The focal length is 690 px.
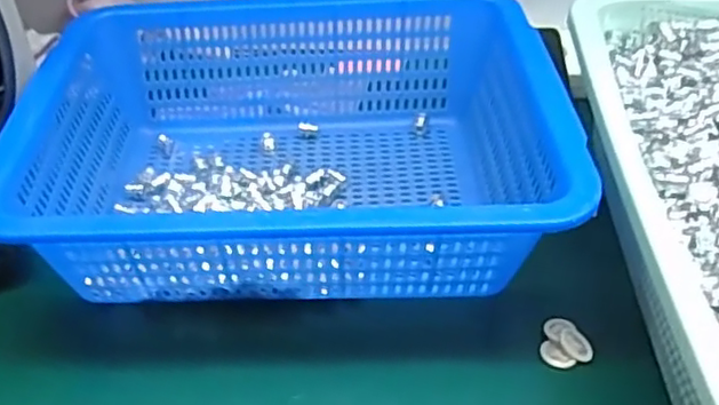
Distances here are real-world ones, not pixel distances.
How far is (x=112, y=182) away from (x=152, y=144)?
2.82 inches

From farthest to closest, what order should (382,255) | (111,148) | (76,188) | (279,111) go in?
(279,111) > (111,148) > (76,188) > (382,255)

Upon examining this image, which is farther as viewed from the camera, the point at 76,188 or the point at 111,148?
the point at 111,148

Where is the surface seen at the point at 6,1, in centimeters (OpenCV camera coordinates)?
(-23.3, -13.3, 43.9)

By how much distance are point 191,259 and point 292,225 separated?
0.08 m

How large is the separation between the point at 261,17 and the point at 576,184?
0.29 m

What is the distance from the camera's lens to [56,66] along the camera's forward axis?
0.48 m

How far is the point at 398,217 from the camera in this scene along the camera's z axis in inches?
14.35

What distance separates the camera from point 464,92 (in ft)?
1.90

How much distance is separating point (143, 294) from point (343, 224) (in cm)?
15.5

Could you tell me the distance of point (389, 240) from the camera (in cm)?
38.9

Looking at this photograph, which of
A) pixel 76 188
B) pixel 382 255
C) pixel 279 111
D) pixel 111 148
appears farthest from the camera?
pixel 279 111

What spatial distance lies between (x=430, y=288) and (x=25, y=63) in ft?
1.04

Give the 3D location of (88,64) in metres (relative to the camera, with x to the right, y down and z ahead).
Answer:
(-0.210, -0.107, 0.521)

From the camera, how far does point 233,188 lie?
51.7 centimetres

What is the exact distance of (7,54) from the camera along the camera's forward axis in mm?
449

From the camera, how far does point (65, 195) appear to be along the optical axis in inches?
17.88

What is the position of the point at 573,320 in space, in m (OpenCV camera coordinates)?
(0.131, 0.073, 0.442)

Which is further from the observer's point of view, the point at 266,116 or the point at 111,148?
the point at 266,116

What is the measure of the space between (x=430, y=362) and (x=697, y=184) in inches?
7.01

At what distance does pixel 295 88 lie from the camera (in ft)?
1.93

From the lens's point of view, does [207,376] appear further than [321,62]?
No

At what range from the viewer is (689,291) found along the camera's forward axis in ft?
1.03
